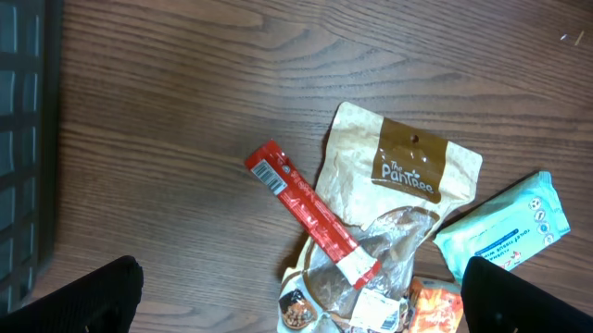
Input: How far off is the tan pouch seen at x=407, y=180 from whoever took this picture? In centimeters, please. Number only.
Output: 26.6
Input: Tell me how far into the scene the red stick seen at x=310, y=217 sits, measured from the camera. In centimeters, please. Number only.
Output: 27.0
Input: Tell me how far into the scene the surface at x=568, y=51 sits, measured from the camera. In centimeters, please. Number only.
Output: 28.2
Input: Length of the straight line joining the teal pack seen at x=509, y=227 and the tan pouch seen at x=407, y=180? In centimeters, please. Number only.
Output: 12.3
